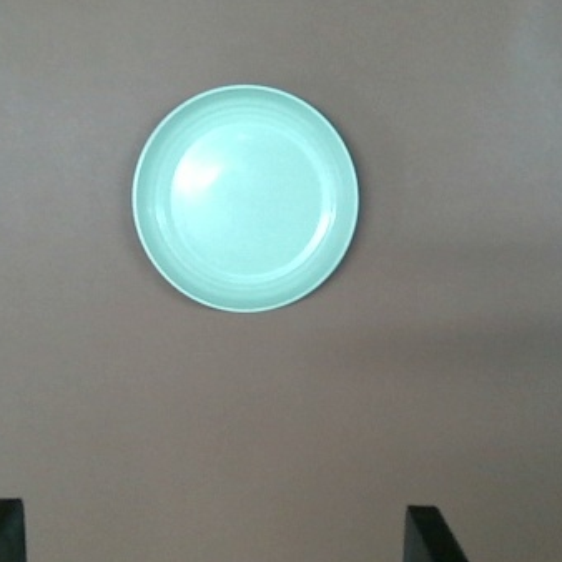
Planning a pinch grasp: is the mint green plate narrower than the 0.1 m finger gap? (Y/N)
N

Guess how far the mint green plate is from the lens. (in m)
0.590 m

